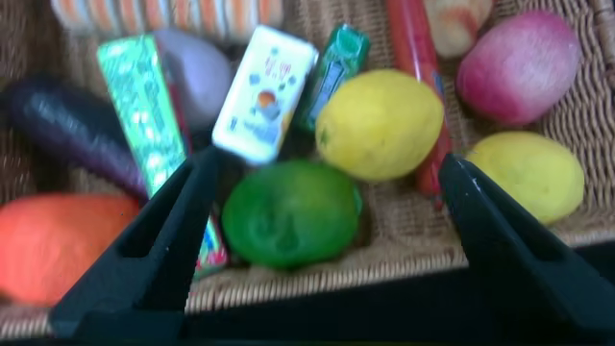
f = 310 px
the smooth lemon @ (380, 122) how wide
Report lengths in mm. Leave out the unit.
66

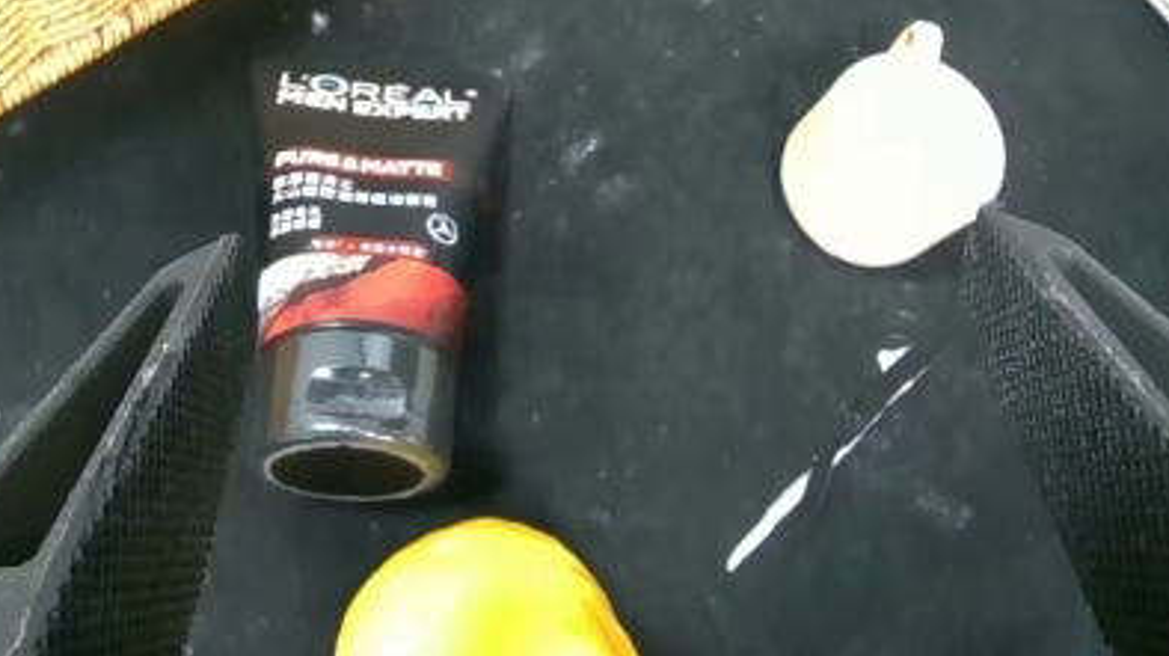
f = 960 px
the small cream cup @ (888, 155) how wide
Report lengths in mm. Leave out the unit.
64

